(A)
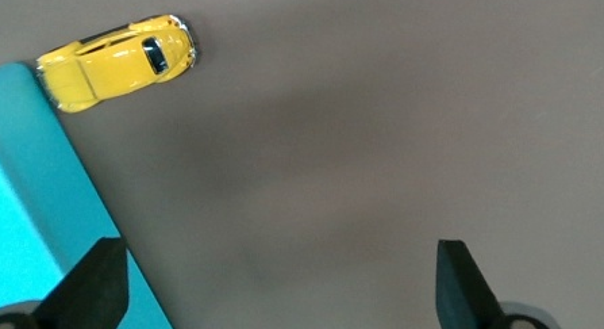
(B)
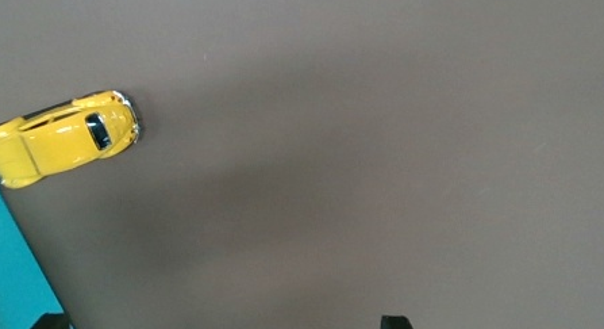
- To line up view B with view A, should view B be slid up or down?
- Up
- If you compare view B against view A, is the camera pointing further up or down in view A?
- Down
